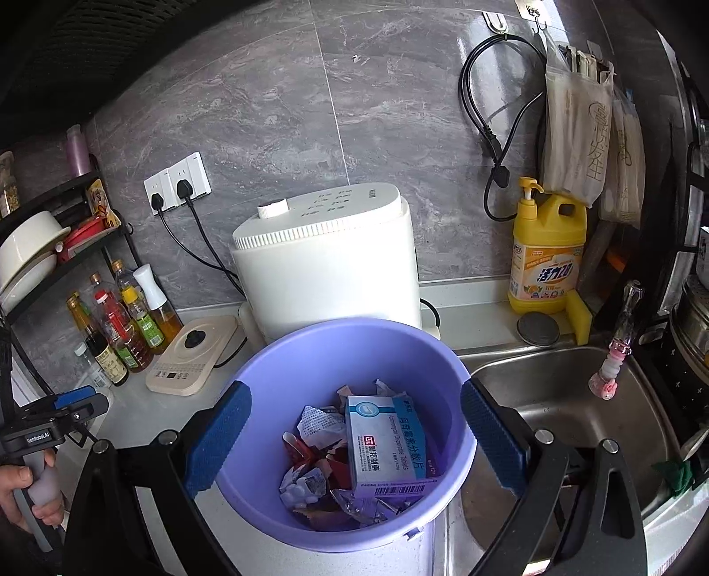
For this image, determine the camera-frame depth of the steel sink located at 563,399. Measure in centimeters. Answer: It's 40cm away.
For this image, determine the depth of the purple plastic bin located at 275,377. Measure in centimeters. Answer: It's 24cm away.
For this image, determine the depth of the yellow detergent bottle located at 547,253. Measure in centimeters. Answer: It's 35cm away.
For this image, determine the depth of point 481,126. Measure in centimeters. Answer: It's 33cm away.
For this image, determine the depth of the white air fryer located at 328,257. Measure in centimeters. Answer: It's 24cm away.
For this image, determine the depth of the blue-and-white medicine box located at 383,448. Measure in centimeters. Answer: It's 19cm away.
